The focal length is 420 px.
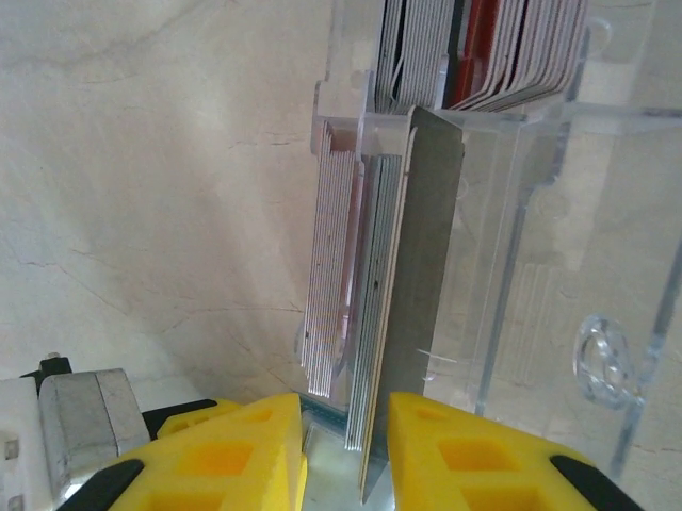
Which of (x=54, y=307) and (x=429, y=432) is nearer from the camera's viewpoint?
(x=429, y=432)

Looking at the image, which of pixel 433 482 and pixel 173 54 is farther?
pixel 173 54

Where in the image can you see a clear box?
(544, 267)

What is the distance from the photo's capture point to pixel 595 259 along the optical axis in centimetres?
15.9

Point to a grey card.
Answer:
[426, 267]

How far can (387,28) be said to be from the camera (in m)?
0.098

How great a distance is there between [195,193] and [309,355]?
114 mm

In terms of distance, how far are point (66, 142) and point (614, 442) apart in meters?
0.311

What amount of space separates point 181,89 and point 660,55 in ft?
0.647

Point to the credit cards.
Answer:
(368, 277)

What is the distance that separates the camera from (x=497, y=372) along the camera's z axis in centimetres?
18.0

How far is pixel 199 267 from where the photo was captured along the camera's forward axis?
8.78 inches

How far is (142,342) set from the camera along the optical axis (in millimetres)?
248

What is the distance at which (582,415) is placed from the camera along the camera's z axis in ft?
0.562

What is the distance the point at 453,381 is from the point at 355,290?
0.272 feet

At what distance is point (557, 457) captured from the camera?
0.206 ft

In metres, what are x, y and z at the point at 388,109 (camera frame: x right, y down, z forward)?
(0.013, -0.038, 0.107)

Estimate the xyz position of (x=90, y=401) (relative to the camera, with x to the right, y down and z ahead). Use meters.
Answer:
(-0.076, 0.045, 0.128)

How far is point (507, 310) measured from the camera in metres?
0.173

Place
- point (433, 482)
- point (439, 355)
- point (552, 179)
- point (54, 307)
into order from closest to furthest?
point (433, 482)
point (552, 179)
point (439, 355)
point (54, 307)
